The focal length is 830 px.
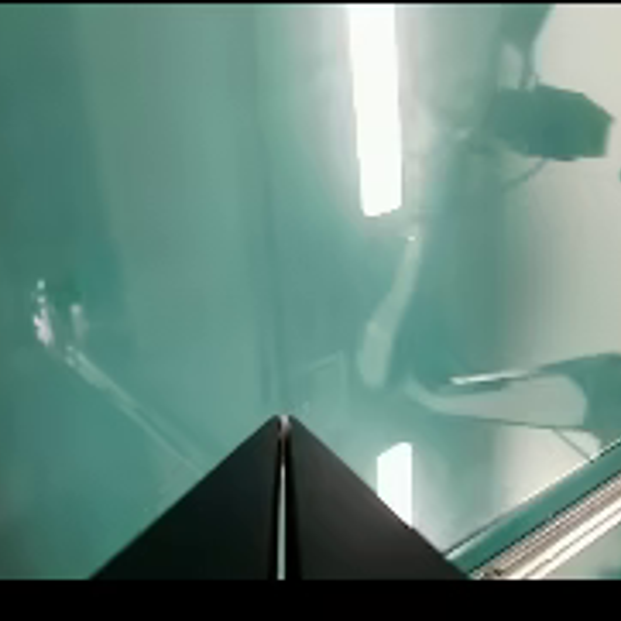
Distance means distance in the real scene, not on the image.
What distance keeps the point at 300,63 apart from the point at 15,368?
0.17 meters

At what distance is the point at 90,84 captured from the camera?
0.947 ft

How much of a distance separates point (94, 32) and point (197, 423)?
0.17 metres

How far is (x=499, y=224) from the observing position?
438 mm

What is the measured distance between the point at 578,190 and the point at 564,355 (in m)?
0.10

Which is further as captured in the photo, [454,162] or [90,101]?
[454,162]

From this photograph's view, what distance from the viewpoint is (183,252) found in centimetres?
32.9

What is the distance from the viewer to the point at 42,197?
0.29 m

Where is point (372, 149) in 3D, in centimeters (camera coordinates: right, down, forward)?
(2.8, -7.3, 37.1)

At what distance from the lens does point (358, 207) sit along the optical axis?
37.6 cm

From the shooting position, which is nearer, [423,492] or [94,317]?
[94,317]

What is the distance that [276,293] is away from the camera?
362 mm

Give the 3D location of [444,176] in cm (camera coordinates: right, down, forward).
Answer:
(6.5, -6.5, 40.4)

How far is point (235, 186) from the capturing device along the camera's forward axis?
334 millimetres

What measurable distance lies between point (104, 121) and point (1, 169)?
0.134ft

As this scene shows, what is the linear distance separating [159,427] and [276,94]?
146mm

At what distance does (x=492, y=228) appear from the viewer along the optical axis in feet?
1.43

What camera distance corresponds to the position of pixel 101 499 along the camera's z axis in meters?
0.34

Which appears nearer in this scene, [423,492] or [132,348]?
[132,348]

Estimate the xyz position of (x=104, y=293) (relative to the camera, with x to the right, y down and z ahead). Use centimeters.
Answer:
(-7.9, -0.7, 31.3)

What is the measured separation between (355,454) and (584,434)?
0.668 feet
